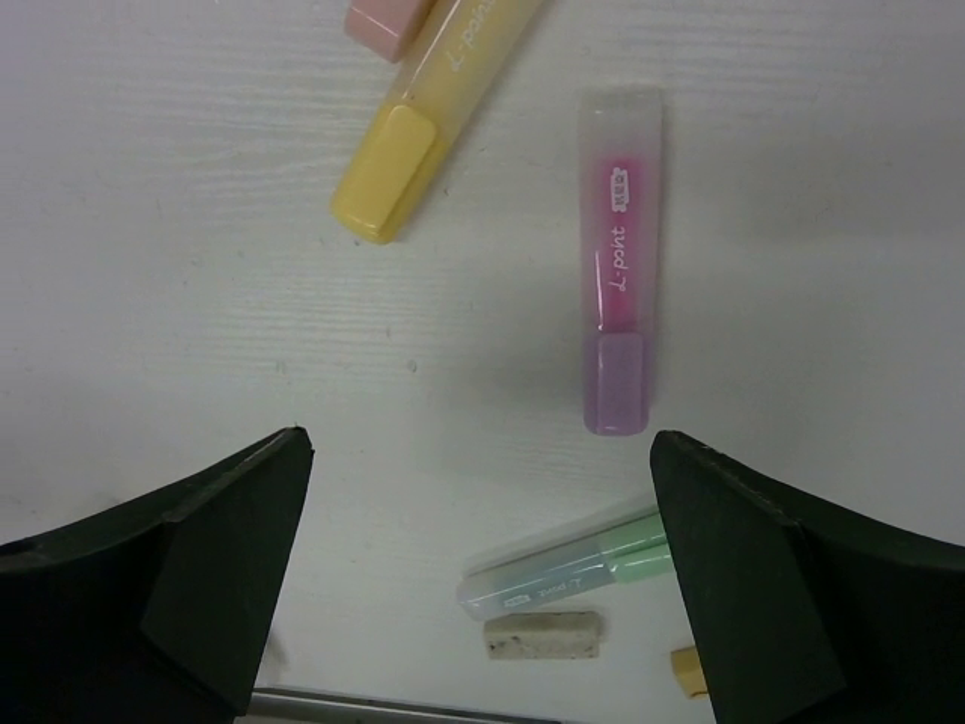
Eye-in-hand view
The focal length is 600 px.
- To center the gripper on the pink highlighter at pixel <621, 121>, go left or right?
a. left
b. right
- b
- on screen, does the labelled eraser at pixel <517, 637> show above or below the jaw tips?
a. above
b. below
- b
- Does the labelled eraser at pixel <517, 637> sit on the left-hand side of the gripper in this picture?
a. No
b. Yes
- a
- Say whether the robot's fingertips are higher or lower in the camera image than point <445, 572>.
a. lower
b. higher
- b
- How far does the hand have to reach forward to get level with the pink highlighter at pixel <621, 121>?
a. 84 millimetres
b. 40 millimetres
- a
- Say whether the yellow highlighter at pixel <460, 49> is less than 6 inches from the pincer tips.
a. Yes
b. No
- a
